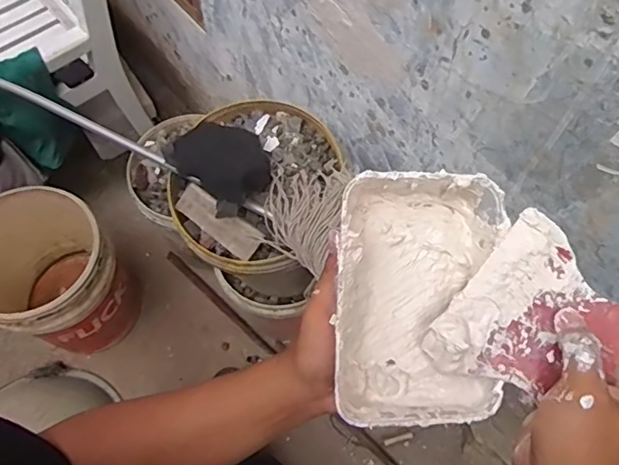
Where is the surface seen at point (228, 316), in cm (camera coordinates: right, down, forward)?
(-25.0, 26.0, 164.6)

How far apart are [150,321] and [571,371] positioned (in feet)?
4.695

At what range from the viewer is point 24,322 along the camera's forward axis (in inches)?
45.32

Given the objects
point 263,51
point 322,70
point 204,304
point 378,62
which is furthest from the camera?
point 204,304

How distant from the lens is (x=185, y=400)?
407mm

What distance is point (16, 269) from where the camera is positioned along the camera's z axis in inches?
57.68

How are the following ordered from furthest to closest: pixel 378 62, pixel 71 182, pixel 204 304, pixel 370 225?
pixel 71 182, pixel 204 304, pixel 378 62, pixel 370 225

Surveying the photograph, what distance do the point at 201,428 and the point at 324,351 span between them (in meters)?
0.111

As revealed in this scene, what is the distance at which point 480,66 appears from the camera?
2.126 feet

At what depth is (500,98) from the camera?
0.652 metres

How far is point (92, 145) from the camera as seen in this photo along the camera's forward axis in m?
1.771

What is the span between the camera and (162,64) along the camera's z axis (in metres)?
1.920

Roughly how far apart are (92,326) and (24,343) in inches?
14.05

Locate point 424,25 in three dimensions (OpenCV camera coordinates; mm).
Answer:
(151, -270, 687)

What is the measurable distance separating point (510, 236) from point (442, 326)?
0.078m

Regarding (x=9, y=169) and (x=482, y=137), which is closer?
(x=482, y=137)

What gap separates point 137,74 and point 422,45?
1.494 meters

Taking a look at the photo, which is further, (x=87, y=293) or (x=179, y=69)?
(x=179, y=69)

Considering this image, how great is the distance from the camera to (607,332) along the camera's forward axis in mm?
346

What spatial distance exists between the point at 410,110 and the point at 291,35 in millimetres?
316

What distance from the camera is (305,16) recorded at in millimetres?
918

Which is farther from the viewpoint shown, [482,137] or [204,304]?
[204,304]

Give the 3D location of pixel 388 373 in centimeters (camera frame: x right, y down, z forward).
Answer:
(5.8, 10.2, 38.3)
